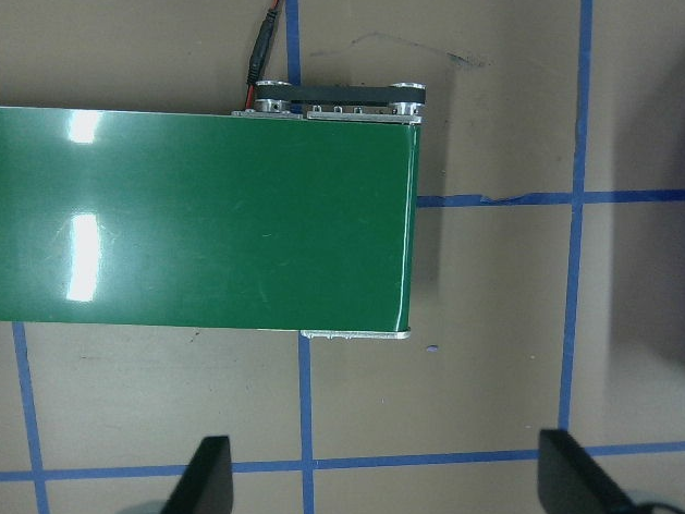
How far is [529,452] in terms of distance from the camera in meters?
0.476

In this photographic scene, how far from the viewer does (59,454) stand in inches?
18.06

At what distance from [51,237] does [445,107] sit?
0.317 meters

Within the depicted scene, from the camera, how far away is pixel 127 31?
1.300 feet

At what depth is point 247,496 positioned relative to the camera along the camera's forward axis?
0.473 metres

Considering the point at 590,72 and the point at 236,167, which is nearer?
the point at 236,167

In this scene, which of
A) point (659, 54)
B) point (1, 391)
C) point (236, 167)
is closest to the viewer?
point (236, 167)

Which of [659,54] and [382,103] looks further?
[659,54]

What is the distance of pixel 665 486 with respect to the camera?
0.489m

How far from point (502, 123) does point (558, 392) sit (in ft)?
0.825

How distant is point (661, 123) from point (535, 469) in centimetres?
33.4

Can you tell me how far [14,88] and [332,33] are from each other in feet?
0.845

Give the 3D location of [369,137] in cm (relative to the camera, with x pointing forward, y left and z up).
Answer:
(35.0, -1.9, 8.3)

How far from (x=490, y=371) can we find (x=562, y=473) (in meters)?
0.344

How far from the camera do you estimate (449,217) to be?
1.421 ft

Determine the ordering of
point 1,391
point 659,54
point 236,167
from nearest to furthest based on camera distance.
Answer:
point 236,167
point 659,54
point 1,391

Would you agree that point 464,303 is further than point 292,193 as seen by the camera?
Yes

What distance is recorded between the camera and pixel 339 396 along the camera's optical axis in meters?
0.458

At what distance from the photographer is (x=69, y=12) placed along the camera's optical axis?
1.286ft

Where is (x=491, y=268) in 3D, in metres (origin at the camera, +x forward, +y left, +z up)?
(0.443, -0.132, -0.010)

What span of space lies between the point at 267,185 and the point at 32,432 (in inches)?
12.73

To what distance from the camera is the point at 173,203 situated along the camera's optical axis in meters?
0.355

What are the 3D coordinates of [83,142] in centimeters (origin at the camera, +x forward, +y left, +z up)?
(34.6, 17.8, 7.9)
